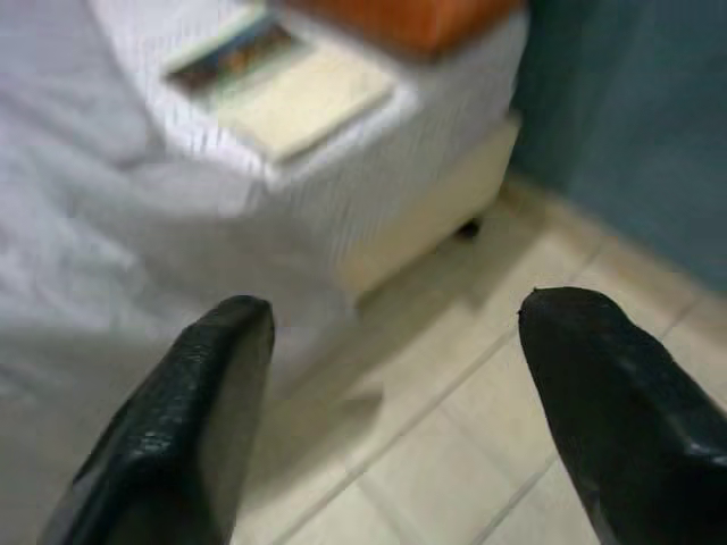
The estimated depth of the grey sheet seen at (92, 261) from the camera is 460 millimetres.
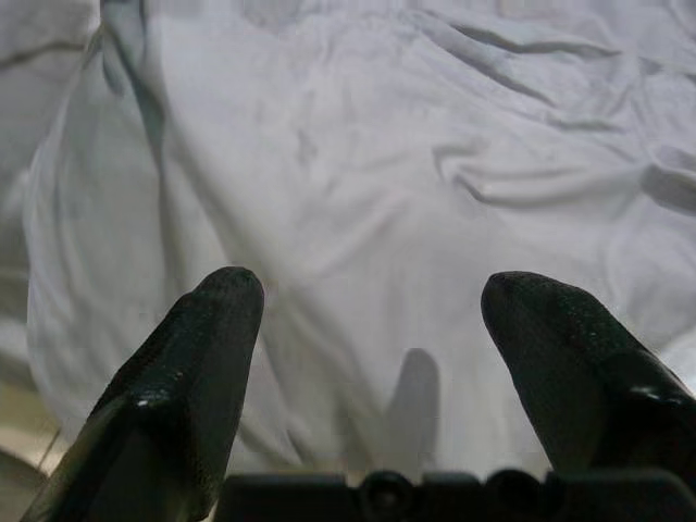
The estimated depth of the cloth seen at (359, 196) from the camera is 149 millimetres.
